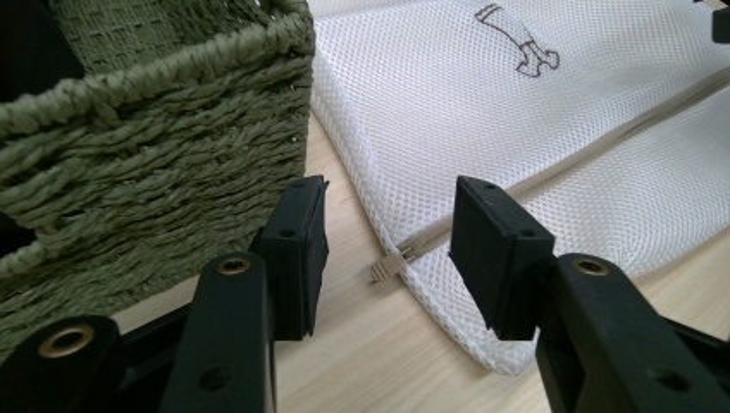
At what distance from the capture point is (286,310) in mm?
85

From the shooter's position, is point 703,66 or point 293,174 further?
point 703,66

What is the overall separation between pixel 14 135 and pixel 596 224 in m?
0.257

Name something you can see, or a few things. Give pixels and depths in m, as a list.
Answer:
- beige zip [612,140]: 0.265 m

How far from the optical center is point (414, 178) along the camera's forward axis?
0.226 m

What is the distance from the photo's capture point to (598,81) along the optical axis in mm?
295

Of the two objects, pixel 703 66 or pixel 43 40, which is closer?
pixel 43 40

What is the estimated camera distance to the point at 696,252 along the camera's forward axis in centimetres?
23.5

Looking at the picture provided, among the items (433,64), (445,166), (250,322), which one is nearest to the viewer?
(250,322)

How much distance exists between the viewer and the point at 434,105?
25.8 centimetres

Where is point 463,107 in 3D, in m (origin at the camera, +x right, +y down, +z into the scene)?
(0.069, -0.069, 0.260)

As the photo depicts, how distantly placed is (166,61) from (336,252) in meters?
0.128

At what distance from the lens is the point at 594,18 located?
1.123ft

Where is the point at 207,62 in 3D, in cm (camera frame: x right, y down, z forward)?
(-4.0, -3.7, 9.4)

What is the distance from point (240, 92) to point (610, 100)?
0.929ft

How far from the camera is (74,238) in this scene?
0.117 meters

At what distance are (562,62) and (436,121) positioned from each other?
0.136 metres

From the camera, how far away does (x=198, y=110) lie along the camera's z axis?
0.107 metres
